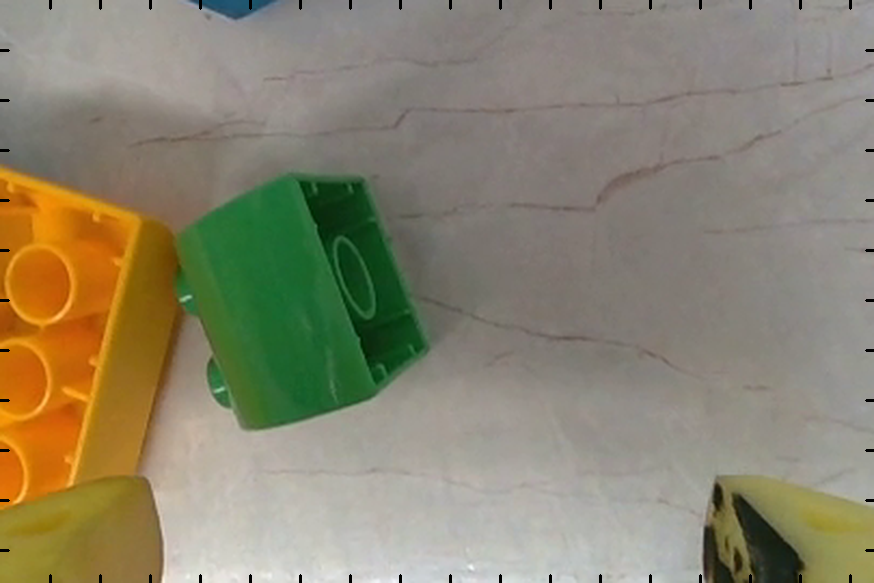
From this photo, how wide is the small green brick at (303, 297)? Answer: 3.1 centimetres.
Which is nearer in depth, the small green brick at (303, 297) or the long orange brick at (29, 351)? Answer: The small green brick.
